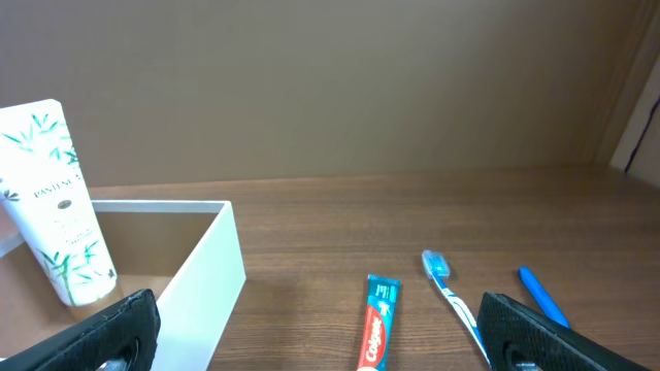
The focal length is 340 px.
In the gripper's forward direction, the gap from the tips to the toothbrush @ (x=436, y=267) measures 0.230 meters.
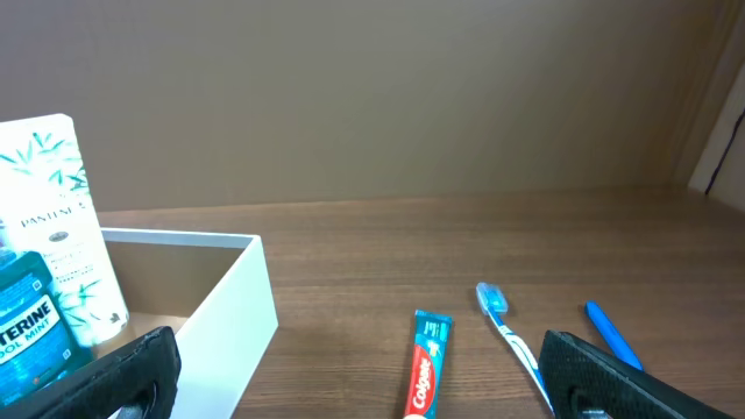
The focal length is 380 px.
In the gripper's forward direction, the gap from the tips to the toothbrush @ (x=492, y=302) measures 0.229 meters.
